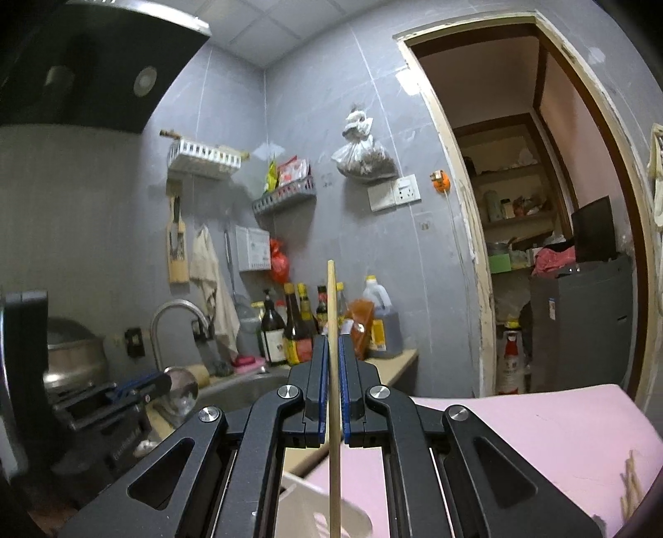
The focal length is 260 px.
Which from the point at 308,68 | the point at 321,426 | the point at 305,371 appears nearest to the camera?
the point at 321,426

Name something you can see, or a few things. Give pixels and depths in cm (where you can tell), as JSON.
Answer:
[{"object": "wooden chopstick", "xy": [332, 314]}, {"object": "open doorway", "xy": [538, 231], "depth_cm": 141.0}]

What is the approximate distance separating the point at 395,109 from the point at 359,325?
749 mm

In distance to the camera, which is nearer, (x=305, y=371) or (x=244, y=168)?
(x=305, y=371)

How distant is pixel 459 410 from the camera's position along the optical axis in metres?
0.067

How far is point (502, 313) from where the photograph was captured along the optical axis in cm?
160.2

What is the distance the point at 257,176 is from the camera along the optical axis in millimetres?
1021

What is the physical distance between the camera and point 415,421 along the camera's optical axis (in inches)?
2.61

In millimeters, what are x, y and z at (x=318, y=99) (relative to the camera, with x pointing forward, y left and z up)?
(913, 44, 769)

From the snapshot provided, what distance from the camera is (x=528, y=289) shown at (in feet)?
4.816

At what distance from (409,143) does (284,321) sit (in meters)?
0.729

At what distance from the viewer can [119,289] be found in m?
0.521

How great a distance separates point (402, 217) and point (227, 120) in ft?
2.780

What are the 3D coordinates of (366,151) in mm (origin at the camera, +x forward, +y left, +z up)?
(722, -116, 391)

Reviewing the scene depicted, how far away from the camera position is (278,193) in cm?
90.6

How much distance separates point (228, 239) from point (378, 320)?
0.587 m

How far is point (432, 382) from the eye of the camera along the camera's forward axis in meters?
0.719

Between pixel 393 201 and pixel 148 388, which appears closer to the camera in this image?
pixel 148 388
